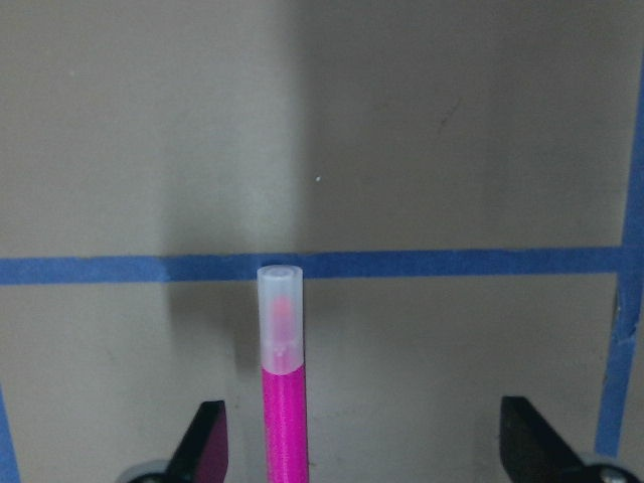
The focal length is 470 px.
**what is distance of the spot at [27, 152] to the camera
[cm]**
Close to 15.8 cm.

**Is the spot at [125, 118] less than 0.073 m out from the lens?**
no

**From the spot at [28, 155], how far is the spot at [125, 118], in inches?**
Best guess: 1.4 in.

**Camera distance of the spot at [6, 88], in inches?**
Roughly 6.0 in from the viewpoint.

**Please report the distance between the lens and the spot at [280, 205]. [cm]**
It's 16.3 cm away.

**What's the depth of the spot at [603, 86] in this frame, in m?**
The camera is 0.155 m from the spot at [603, 86].

